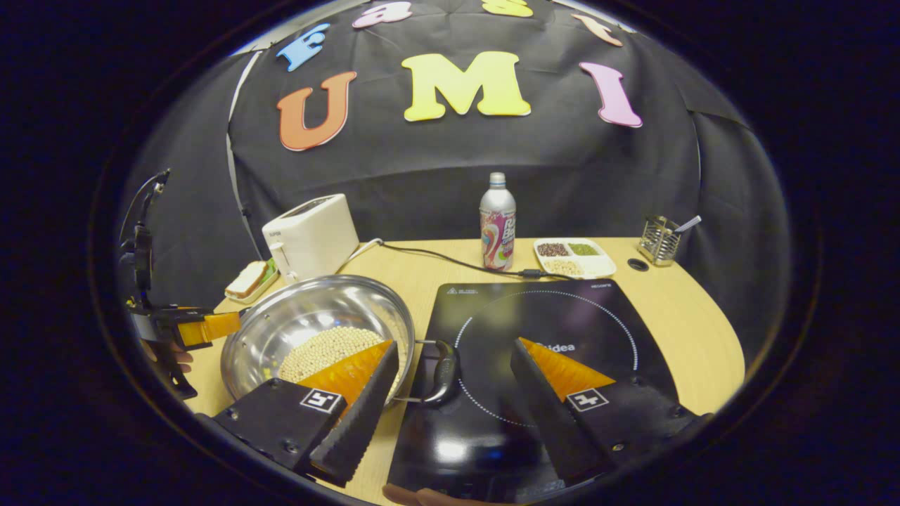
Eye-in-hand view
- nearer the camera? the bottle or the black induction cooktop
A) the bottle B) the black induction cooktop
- B
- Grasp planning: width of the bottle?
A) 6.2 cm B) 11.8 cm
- A
